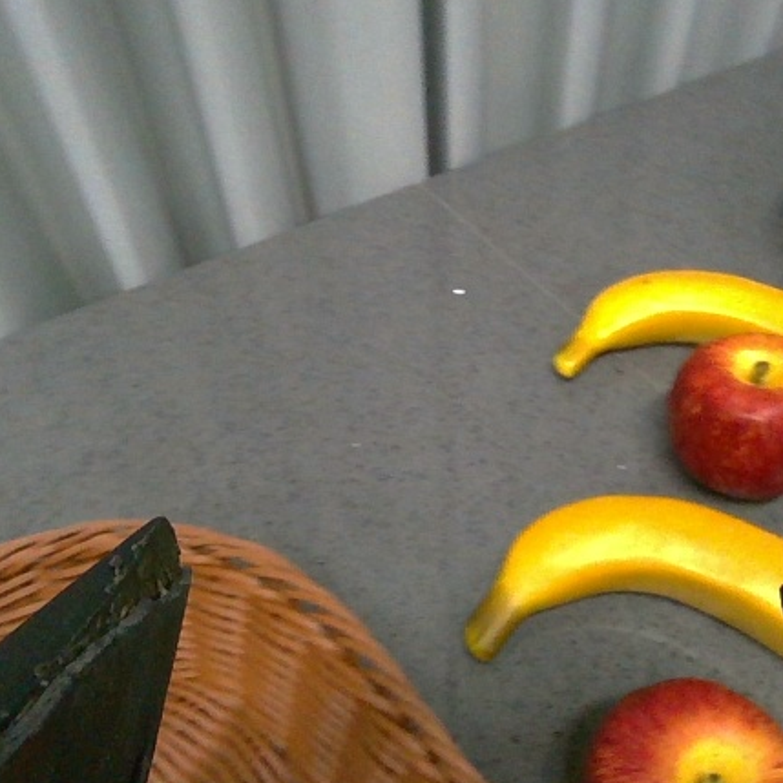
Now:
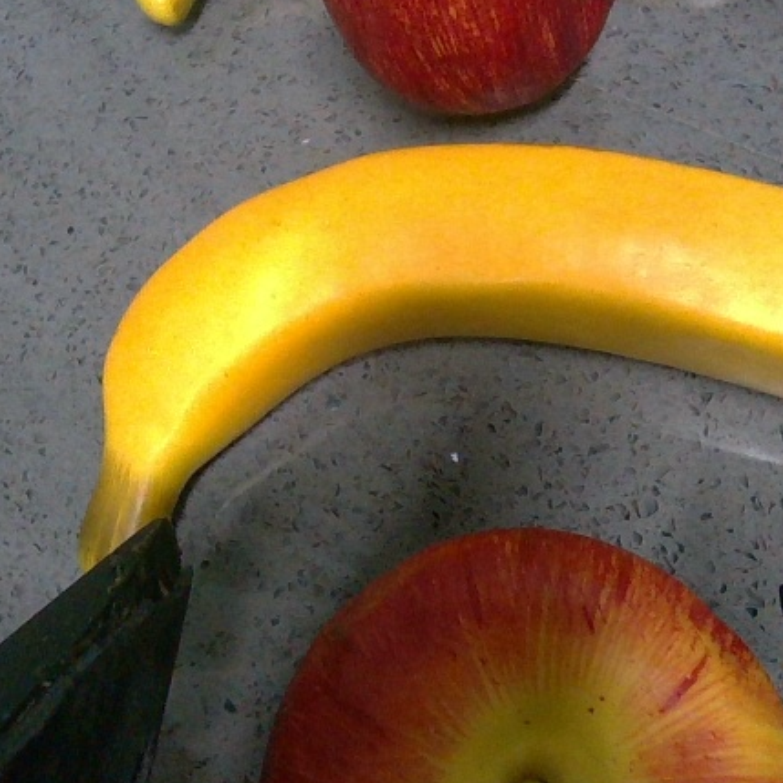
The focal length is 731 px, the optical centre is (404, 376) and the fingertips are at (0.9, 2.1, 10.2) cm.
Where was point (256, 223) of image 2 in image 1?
[614, 508]
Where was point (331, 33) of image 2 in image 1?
[655, 418]
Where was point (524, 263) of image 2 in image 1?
[741, 581]
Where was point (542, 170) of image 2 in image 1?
[761, 541]
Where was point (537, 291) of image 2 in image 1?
[743, 597]
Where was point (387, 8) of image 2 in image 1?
[707, 437]
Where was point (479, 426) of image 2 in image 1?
[683, 655]
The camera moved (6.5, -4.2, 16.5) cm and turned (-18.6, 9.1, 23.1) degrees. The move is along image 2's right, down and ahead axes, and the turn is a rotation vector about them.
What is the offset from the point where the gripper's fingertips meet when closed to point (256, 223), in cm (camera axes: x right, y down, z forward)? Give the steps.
Same point in image 1: (614, 508)
Lens distortion: small
With the camera's turn undone = (614, 508) rotated by (18.6, -9.1, -23.1) degrees = (483, 206)
Parallax in x = 483 - 256 = 227 px
Pixels from centre = 483 - 404 = 79 px
Depth = (focal length * move right - pixels from centre * move ahead) / parallax = (731 * 6.5 - 79 * 16.5) / 227 = (4751.5 - 1303.5) / 227 = 3448 / 227 = 15.2 cm
Right of the camera = (x - centre x) * depth / focal length = (256 - 404) * 15.2 / 731 = -3.1 cm
Down from the camera = (y - centre y) * depth / focal length = (223 - 376) * 15.2 / 731 = -3.2 cm
Offset = (right, down, depth) - fingertips = (-3.1, -3.2, 15.2) - (0.9, 2.1, 10.2) = (-4.0, -5.3, 5.0) cm
Between the fingers? no
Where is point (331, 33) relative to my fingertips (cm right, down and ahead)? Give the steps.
Same point in image 1: (655, 418)
Lens distortion: small
With the camera's turn undone = (655, 418) rotated by (18.6, -9.1, -23.1) degrees = (491, 103)
Parallax in x = 491 - 331 = 160 px
Pixels from centre = 491 - 404 = 87 px
Depth = (focal length * move right - pixels from centre * move ahead) / parallax = (731 * 6.5 - 87 * 16.5) / 160 = (4751.5 - 1435.5) / 160 = 3316 / 160 = 20.7 cm
Right of the camera = (x - centre x) * depth / focal length = (331 - 404) * 20.7 / 731 = -2.1 cm
Down from the camera = (y - centre y) * depth / focal length = (33 - 376) * 20.7 / 731 = -9.7 cm
Offset = (right, down, depth) - fingertips = (-2.1, -9.7, 20.7) - (0.9, 2.1, 10.2) = (-3.0, -11.8, 10.5) cm
Between the fingers? no
